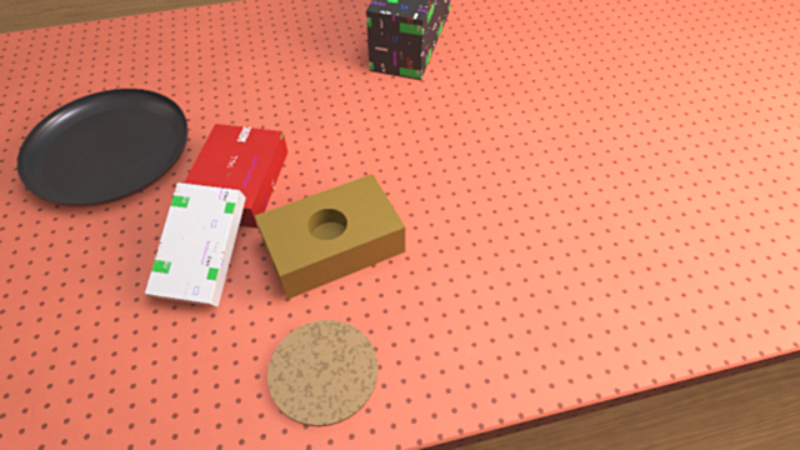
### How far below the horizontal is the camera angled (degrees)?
53°.

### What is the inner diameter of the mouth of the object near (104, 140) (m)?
0.167 m.

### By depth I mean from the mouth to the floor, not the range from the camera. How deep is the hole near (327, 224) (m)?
0.021 m.

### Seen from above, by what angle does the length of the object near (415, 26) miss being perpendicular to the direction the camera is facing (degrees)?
74°.

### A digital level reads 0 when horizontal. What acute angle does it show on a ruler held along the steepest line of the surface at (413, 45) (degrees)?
90°.

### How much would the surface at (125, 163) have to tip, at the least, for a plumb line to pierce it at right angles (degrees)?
0°.

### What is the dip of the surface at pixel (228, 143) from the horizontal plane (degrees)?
0°.

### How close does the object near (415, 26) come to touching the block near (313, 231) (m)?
0.189 m.

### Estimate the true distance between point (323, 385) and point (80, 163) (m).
0.365 m.

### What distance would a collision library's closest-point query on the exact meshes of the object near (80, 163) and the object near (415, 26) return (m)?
0.218 m.

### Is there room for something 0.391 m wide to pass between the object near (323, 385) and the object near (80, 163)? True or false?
False.

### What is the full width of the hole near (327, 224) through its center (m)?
0.035 m.

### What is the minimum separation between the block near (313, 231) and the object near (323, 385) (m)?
0.031 m.

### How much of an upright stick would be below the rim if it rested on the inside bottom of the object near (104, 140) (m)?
0.015 m.

